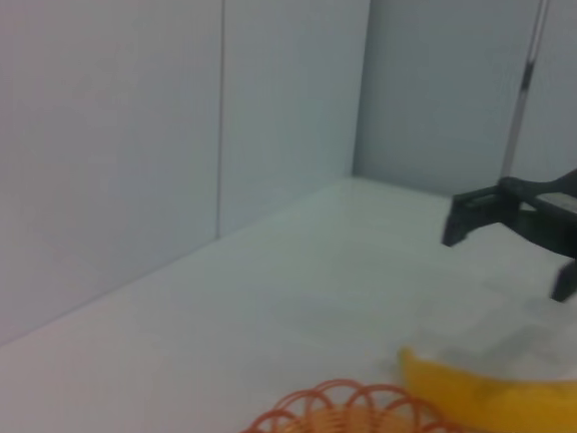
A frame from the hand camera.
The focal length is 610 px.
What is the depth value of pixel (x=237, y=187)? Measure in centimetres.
74.9 cm
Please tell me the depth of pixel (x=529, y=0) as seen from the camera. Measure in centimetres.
87.0 cm
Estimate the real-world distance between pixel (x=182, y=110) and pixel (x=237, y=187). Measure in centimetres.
15.1 cm
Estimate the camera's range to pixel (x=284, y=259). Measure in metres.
0.722 m
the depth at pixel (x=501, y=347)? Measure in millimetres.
561 mm
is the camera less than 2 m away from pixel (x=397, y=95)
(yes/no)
Yes
